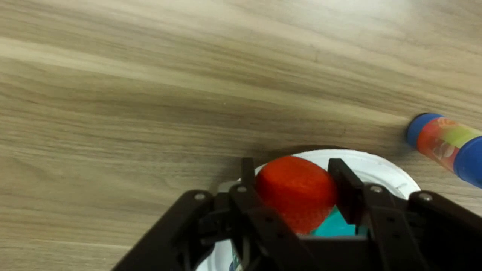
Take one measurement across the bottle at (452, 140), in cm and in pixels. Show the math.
Real span ~ 3.2 cm
Edges: (441, 165), (461, 123)
Apparent span = sqrt((461 - 441)**2 + (165 - 123)**2) = 47 px
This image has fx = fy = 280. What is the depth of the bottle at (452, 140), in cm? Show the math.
Depth = focal length * real span / apparent span = 280 * 3.2 / 47 = 19.1 cm
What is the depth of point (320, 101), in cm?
21.3
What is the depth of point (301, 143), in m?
0.225
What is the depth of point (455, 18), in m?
0.198
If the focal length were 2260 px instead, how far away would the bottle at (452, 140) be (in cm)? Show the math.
Depth = focal length * real span / apparent span = 2260 * 3.2 / 47 = 153.9 cm
